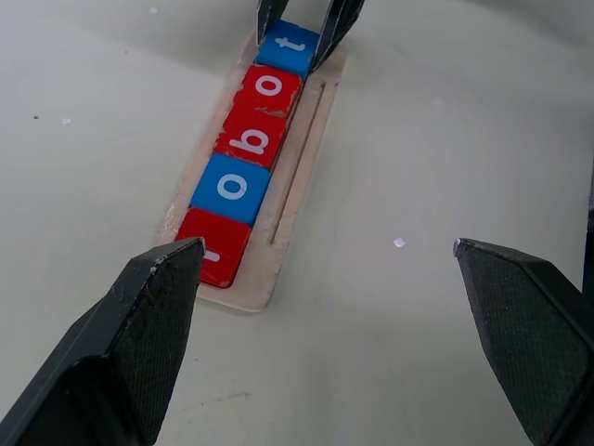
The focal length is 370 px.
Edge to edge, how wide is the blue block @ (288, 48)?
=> about 2.9 cm
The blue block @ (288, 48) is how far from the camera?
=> about 20.7 cm
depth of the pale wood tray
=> about 16.6 cm
